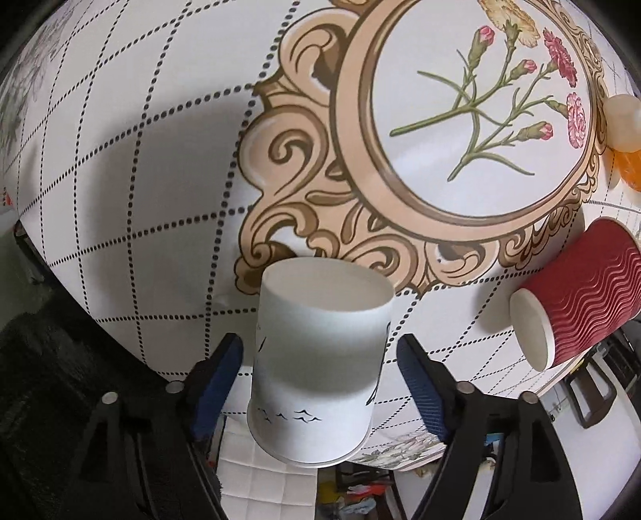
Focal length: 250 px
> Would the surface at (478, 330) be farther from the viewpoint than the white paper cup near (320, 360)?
Yes
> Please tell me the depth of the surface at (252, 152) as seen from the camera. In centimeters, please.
The depth is 8.2 cm.
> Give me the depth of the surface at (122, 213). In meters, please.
Approximately 0.089 m.
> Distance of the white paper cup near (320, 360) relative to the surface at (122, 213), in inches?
I'd say 4.4 in.
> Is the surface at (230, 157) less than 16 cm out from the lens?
Yes
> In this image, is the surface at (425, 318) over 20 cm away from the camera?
No
